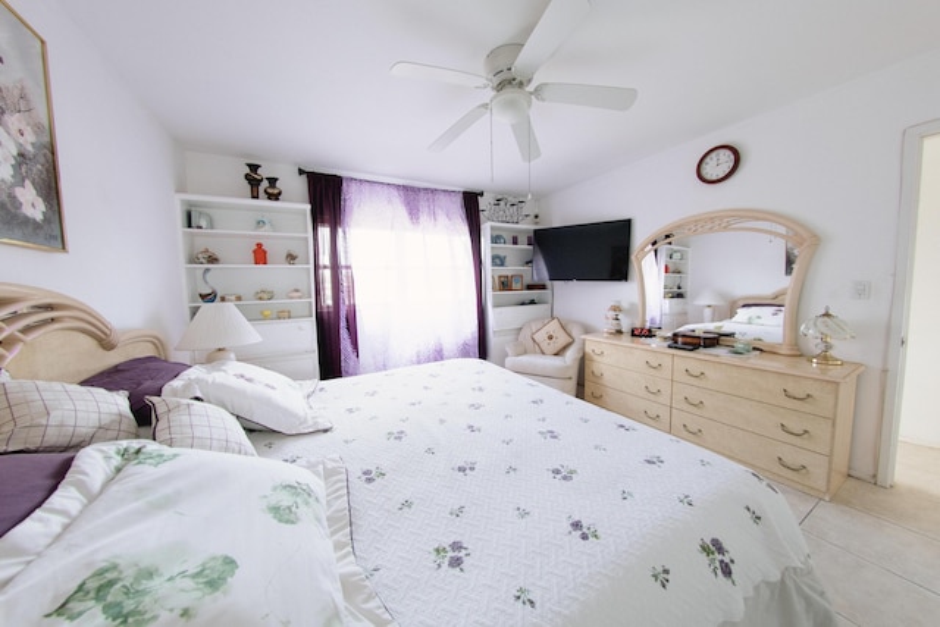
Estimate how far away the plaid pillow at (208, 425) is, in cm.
98.7
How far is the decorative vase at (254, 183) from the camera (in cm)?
269.5
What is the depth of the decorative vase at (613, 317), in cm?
317.6
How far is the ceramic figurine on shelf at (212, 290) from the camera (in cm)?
270.5
